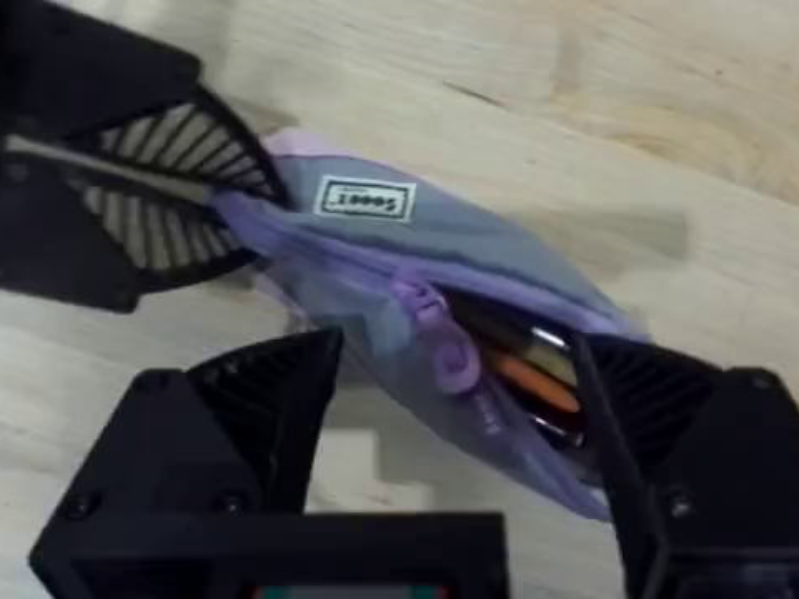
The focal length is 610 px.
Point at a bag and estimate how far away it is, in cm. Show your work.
Position in the image: (403, 265)
Endpoints: (386, 388), (523, 230)
Apparent span = √((523 - 386)² + (388 - 230)²) = 209 px
Real span ≈ 7.9 cm
Depth = focal length × real span / apparent span = 610 × 7.9 / 209 = 23.1 cm
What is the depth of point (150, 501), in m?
0.112
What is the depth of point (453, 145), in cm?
30.6
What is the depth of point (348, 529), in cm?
9.9
